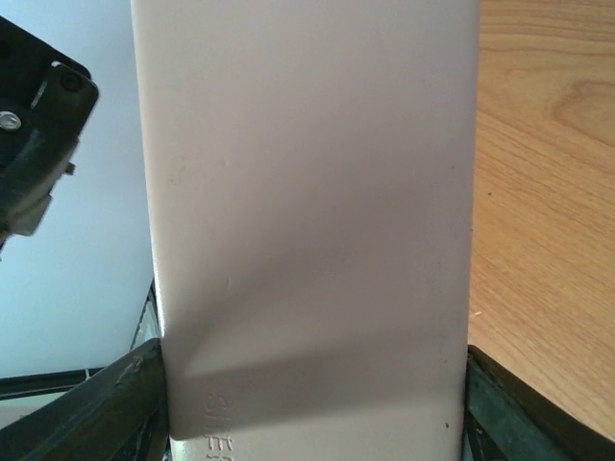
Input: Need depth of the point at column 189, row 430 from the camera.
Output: Around 0.083 meters.
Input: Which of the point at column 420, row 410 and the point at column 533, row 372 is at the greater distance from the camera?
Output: That's the point at column 533, row 372.
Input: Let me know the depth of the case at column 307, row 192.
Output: 0.076 meters or so.
